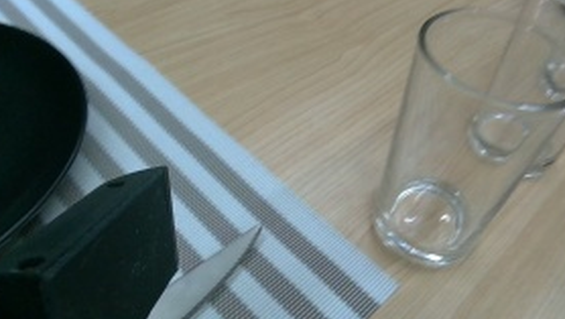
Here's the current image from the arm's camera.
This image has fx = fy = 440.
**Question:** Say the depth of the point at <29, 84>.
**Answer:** 28 centimeters

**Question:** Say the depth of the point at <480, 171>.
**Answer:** 16 centimeters

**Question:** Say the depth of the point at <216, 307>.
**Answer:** 20 centimeters

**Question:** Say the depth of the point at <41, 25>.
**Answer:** 35 centimeters

